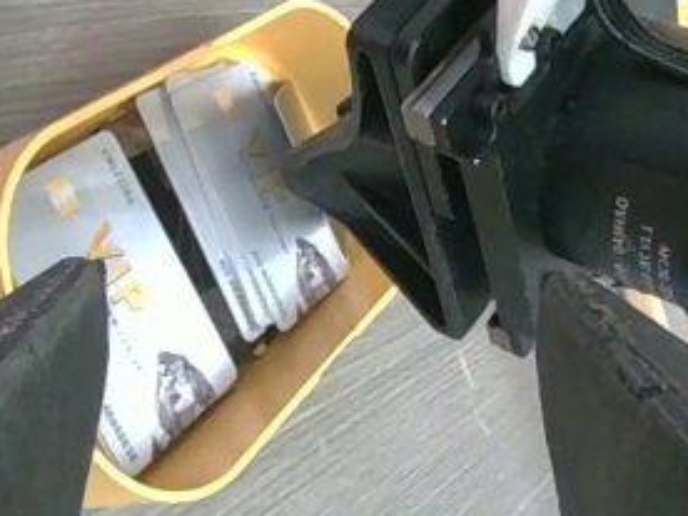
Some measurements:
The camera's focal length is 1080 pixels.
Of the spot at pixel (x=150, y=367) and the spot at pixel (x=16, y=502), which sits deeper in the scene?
the spot at pixel (x=150, y=367)
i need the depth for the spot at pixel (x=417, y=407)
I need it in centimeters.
43.5 centimetres
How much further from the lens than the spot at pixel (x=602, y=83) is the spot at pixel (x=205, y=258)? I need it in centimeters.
11.9 centimetres
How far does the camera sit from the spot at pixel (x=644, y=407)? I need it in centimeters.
9.7 centimetres
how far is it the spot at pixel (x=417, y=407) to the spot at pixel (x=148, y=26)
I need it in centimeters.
18.4 centimetres
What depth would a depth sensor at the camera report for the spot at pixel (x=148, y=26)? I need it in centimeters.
35.8 centimetres
